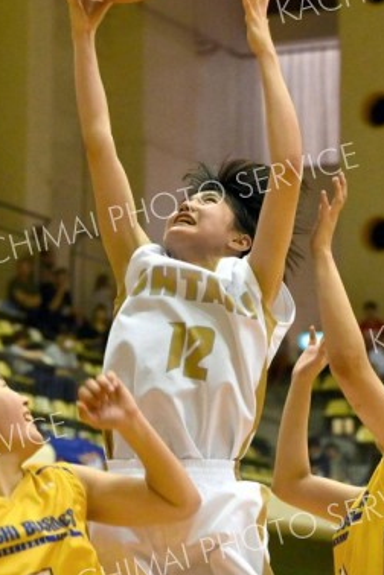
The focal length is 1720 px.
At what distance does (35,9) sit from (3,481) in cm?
1336

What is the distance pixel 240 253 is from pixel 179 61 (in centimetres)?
1470

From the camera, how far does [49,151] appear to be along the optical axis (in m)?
17.0

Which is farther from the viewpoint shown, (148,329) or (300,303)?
(300,303)

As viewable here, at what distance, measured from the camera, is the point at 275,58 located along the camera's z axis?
14.0 ft

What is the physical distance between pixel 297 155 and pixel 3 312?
1054cm

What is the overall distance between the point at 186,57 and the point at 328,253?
1503cm

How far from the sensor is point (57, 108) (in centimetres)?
1789

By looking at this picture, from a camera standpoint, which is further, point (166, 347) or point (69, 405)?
point (69, 405)

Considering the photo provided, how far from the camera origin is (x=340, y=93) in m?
17.6

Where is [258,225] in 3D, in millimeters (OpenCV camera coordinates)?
(163, -152, 4227)

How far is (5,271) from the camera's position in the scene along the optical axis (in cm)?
1618

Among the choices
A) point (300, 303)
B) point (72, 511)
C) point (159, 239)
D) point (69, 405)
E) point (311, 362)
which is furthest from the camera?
point (300, 303)

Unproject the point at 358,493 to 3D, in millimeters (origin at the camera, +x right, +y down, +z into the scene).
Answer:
(454, 562, 4711)

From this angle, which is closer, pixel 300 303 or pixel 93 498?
pixel 93 498

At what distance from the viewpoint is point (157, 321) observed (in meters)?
4.14

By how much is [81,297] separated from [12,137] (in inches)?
76.2

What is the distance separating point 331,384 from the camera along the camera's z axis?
15.2 meters

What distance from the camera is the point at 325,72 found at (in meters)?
19.7

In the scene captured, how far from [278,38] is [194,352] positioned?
53.6ft

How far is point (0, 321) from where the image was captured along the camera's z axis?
14.2m

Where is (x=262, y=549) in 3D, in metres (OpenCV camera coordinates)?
(0.17, 0.62, 4.11)

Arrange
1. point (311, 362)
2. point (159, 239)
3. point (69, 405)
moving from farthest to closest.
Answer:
point (159, 239) > point (69, 405) > point (311, 362)
